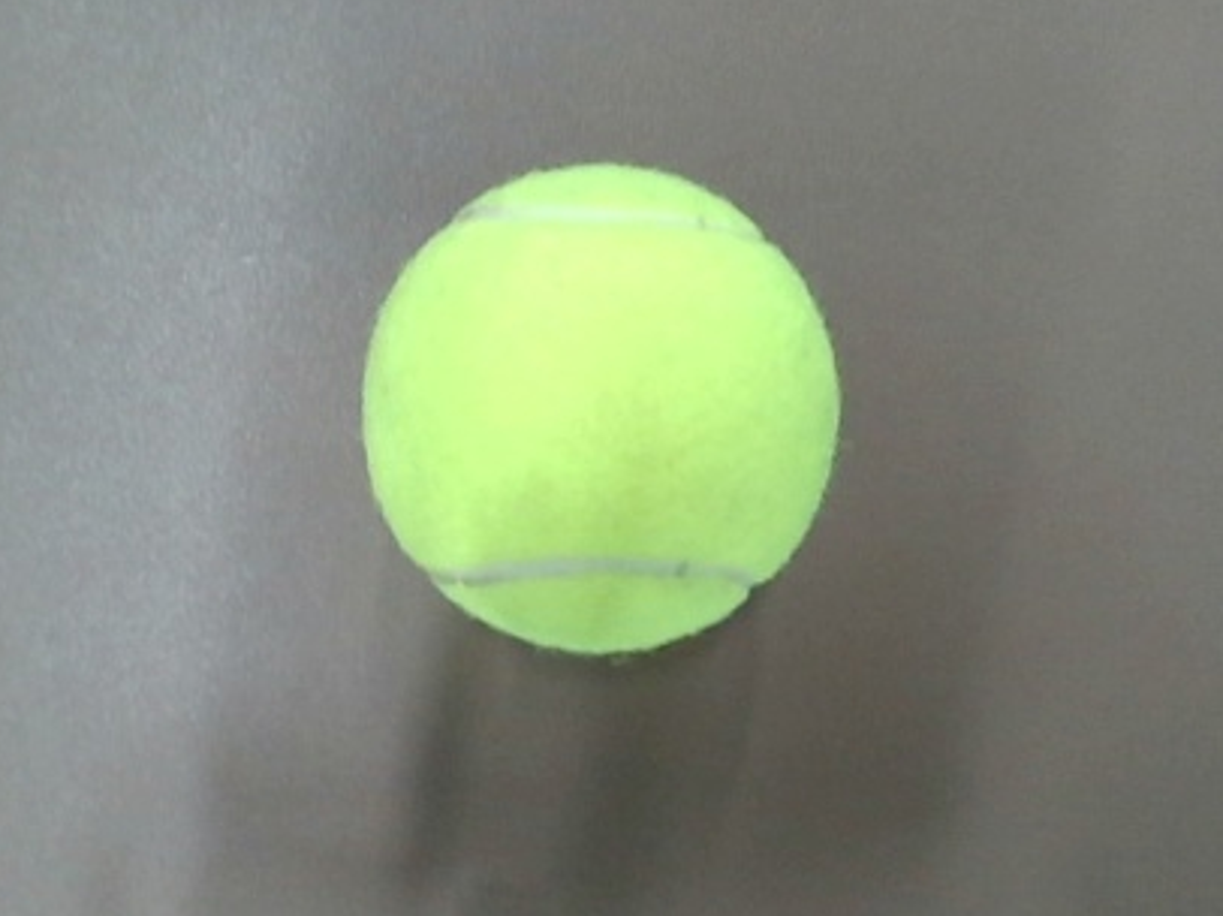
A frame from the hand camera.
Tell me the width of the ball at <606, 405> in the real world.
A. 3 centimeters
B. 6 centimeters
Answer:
B
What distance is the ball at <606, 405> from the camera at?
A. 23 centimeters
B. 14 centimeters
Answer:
B
